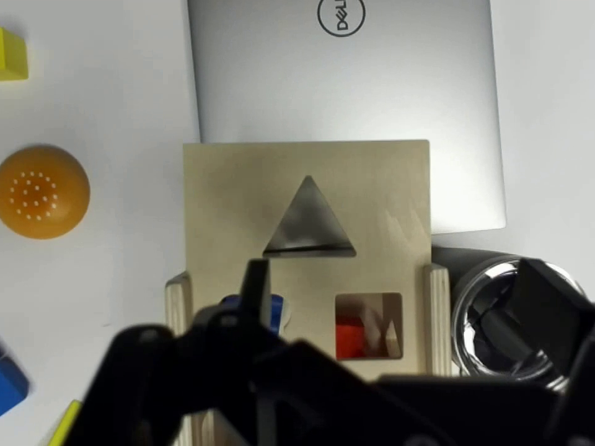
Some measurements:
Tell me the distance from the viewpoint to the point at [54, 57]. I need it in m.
0.344 m

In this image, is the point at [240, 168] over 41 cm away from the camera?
no

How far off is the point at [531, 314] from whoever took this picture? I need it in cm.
14.5 cm

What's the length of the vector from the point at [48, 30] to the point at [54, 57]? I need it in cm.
2.0 cm

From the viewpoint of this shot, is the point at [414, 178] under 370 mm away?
yes

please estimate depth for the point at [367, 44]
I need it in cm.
33.5 cm

